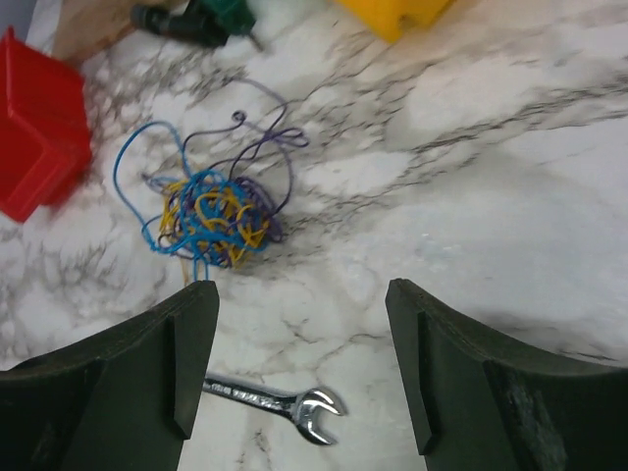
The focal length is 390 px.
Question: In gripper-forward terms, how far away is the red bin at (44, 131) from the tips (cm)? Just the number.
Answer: 24.4

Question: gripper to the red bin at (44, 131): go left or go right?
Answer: left

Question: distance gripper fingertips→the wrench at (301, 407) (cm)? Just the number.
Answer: 10.1

